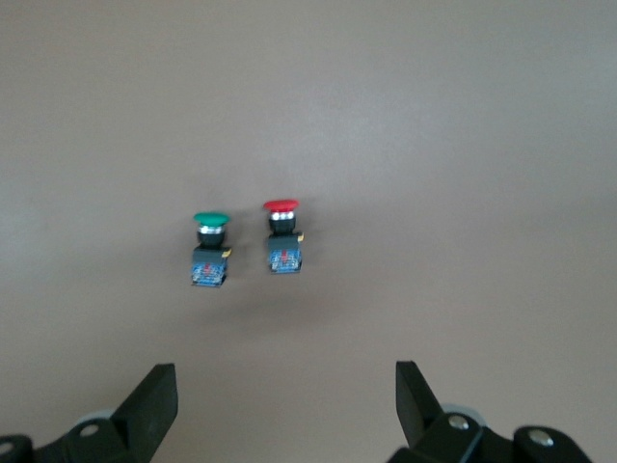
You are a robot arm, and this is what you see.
Q: Should a rope on the green-capped button at (x=208, y=219) be pulled leftwards to centre it in the frame?
A: no
Q: Which direction in the camera image, left or right, would you advise sending the gripper so it ends up farther from the green-capped button at (x=208, y=219)?
A: right
